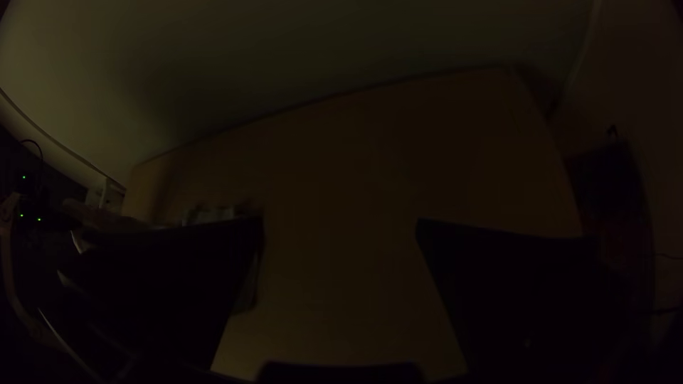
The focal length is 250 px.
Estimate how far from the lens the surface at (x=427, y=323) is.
I'd estimate 9.8 inches.
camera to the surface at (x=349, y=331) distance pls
Depth: 10.8 inches.
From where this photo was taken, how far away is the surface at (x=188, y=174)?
Roughly 20.9 inches.
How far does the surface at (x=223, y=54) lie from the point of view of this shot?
Maybe 15.0 inches.
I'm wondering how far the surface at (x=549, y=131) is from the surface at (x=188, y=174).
It's about 30.3 inches.
